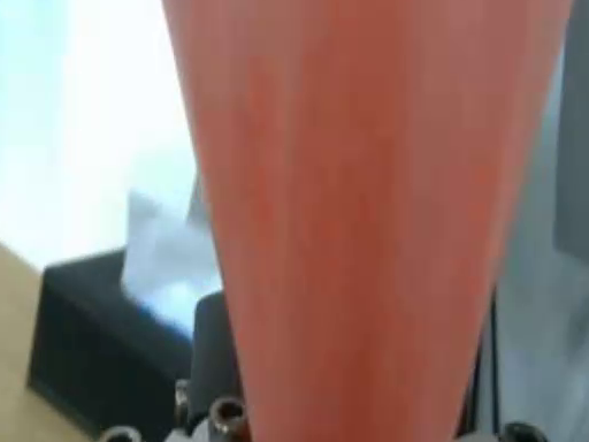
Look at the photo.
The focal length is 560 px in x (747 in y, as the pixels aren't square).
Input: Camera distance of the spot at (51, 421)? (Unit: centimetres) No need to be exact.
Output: 48 centimetres
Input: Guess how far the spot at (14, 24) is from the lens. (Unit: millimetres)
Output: 692 millimetres
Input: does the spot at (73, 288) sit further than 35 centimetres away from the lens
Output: yes
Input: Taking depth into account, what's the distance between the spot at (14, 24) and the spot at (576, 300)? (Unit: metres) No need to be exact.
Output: 2.29 metres
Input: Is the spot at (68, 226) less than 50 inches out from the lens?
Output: yes
